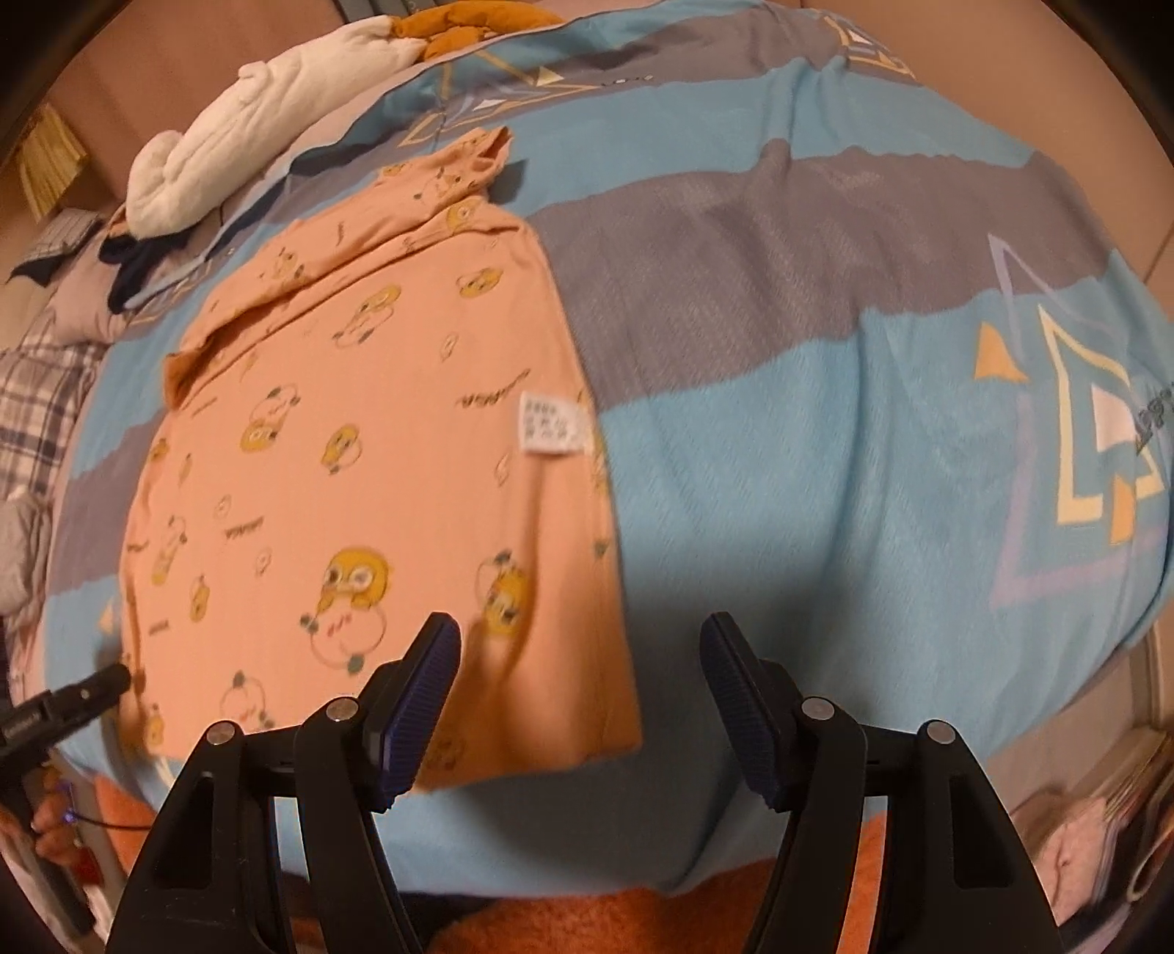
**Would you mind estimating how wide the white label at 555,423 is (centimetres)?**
Somewhere near 2.4 centimetres.

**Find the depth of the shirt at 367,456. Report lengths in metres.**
About 0.176 metres from the camera.

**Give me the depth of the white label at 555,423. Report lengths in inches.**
Roughly 6.0 inches from the viewpoint.

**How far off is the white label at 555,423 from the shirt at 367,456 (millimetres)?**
Looks like 86 millimetres.

